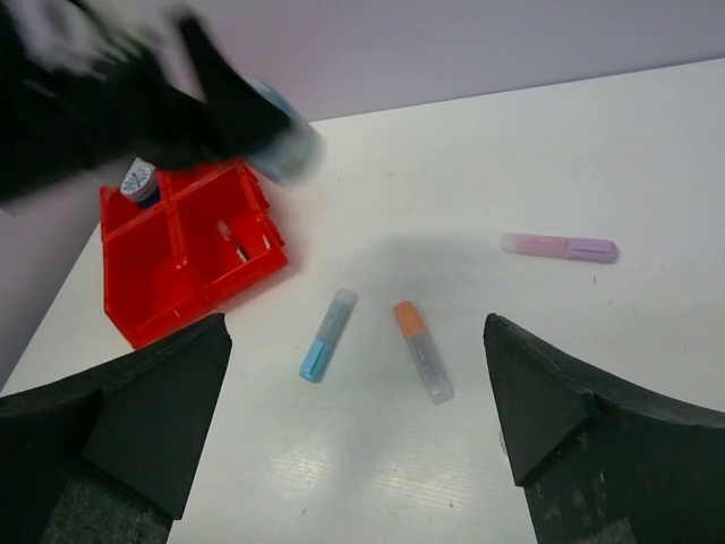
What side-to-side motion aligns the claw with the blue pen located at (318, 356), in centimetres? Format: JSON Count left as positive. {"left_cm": 5.6}
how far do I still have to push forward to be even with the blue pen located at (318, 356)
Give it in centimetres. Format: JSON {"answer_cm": 16.9}
